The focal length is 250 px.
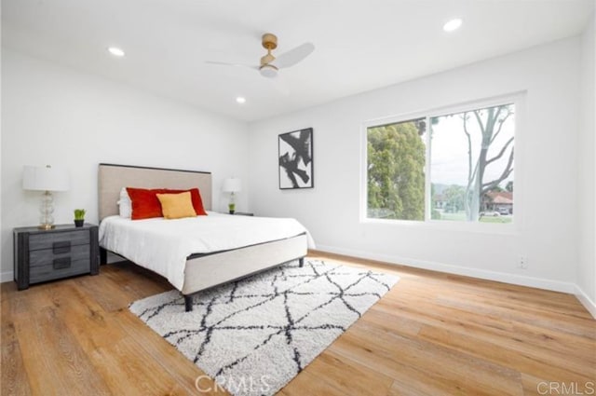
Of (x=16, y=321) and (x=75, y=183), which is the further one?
(x=75, y=183)

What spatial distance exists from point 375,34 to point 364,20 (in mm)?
244

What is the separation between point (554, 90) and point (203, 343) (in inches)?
150

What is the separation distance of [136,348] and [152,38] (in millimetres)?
2691

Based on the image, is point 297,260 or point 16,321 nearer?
point 16,321

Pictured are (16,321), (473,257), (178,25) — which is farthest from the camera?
(473,257)

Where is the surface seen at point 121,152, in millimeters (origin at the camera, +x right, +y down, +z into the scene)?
(-2519, -651, 3562)

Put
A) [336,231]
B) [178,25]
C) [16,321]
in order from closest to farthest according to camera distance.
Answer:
[16,321], [178,25], [336,231]

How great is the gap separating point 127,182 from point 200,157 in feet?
4.29

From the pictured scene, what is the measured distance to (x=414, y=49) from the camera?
2.61 metres

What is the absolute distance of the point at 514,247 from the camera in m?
2.68

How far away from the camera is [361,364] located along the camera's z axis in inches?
56.3

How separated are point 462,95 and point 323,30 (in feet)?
6.12

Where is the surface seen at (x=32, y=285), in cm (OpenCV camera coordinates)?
(-272, 90, 256)

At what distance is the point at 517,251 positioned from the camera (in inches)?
105

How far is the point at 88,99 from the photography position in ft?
10.7

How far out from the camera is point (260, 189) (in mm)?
5203

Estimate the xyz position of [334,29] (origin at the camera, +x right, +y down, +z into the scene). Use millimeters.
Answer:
(339, -1552, 2299)

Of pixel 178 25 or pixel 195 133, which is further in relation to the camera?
pixel 195 133

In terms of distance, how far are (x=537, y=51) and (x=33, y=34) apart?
5.04 meters

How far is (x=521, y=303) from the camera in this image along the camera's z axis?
2.22m

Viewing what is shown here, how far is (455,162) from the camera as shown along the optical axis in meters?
3.14

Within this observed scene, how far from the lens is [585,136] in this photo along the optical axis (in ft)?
7.38
